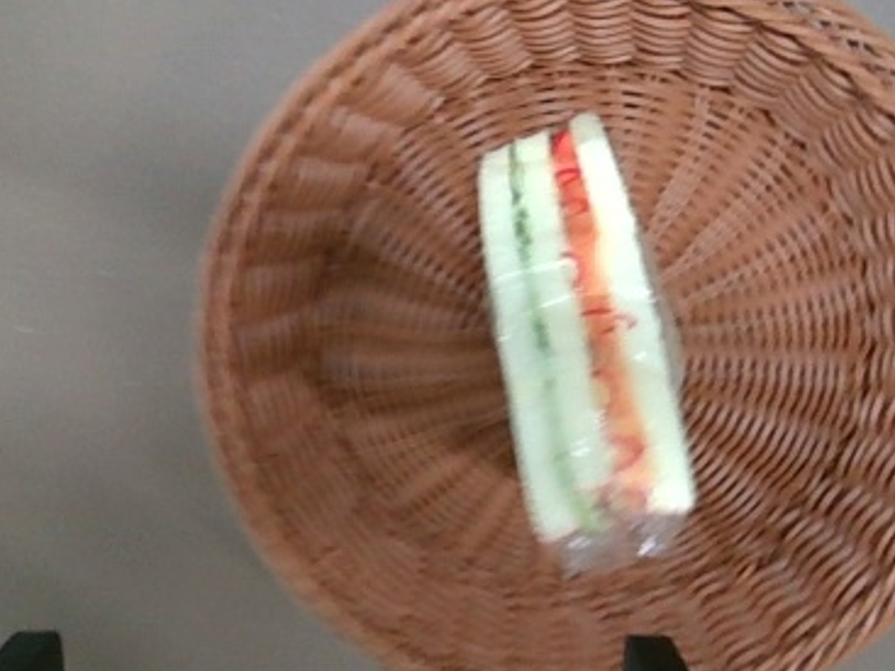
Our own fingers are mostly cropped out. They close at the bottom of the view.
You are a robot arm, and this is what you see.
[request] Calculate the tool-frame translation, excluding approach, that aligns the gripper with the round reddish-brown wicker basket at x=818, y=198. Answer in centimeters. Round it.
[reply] Go 16 centimetres right and 7 centimetres up.
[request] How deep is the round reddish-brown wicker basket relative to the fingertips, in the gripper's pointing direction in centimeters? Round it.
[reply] 20 centimetres ahead.
